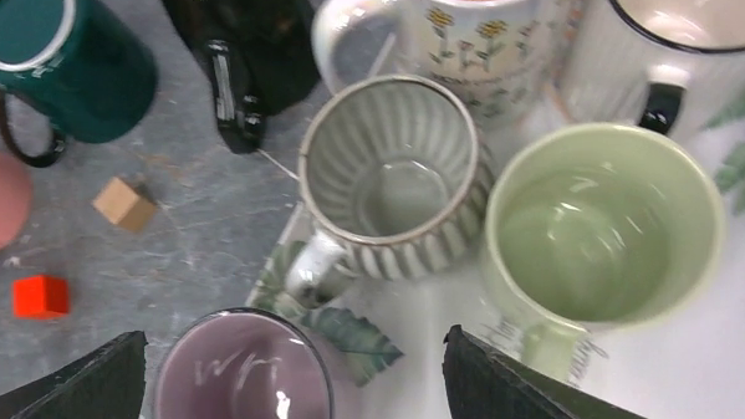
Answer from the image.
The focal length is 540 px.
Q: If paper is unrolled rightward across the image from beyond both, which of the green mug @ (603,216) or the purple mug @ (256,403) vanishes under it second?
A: The green mug
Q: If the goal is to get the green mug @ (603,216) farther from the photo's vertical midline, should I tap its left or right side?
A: Left
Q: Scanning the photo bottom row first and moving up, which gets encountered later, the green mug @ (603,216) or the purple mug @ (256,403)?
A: The green mug
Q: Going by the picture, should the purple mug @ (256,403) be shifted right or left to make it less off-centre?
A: Right
